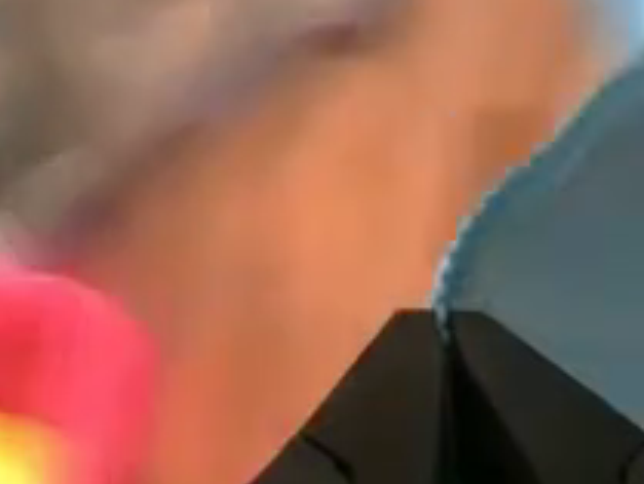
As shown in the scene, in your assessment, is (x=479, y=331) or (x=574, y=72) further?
(x=574, y=72)

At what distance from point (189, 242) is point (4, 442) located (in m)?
0.10

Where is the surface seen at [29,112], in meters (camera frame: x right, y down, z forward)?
(-0.128, -0.057, 0.440)

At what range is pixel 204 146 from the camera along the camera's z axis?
0.43m

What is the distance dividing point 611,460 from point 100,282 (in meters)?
0.38

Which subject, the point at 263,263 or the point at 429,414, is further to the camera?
the point at 263,263

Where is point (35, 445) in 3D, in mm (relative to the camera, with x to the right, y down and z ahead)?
(-108, 77, 388)

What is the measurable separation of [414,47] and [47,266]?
17.9 cm

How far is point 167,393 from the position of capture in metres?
0.40

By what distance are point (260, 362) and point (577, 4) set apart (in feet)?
0.62

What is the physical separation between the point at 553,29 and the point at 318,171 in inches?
4.34

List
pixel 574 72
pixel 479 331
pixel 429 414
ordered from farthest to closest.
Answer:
pixel 574 72
pixel 479 331
pixel 429 414

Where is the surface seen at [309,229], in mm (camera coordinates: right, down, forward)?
(-4, -5, 402)

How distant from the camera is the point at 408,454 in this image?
2.84 inches

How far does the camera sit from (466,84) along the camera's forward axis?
39.7 centimetres

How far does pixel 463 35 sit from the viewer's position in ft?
1.33

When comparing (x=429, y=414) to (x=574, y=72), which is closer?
(x=429, y=414)

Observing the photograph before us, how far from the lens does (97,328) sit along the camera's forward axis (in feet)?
1.23

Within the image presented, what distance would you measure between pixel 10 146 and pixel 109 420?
137mm

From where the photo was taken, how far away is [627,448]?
73 mm

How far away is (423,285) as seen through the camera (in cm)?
37.8

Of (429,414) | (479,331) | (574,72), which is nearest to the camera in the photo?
(429,414)

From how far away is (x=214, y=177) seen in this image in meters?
0.43
